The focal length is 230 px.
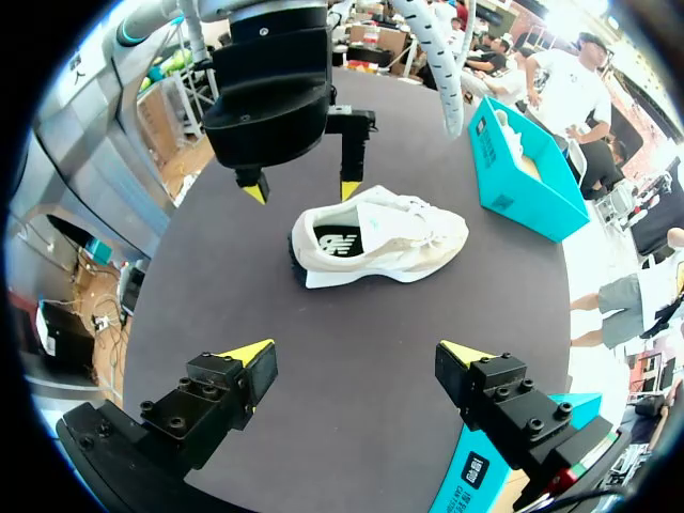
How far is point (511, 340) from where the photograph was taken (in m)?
0.340

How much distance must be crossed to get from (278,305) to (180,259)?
223 millimetres

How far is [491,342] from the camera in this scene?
13.20 inches

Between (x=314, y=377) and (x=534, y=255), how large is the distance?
1.765 feet

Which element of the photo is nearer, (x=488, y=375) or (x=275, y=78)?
(x=488, y=375)

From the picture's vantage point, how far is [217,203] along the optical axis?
374 millimetres

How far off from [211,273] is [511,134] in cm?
76.6

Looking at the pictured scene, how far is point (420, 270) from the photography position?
1.118 ft

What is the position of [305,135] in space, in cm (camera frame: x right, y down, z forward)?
(-2.6, -6.2, 9.5)

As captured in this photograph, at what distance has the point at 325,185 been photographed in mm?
412

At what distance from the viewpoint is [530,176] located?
0.319m

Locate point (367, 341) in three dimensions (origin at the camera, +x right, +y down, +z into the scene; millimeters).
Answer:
(14, 116, 319)

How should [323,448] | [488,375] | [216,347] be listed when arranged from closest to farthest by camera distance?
[488,375] < [323,448] < [216,347]

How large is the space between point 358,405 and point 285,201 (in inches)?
14.37

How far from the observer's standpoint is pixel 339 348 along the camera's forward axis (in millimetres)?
311

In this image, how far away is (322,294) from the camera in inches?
13.27

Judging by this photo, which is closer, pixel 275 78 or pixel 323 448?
pixel 275 78

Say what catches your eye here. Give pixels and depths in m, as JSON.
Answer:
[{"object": "shoe", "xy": [379, 236], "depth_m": 0.289}, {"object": "table", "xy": [353, 450], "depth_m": 0.252}]
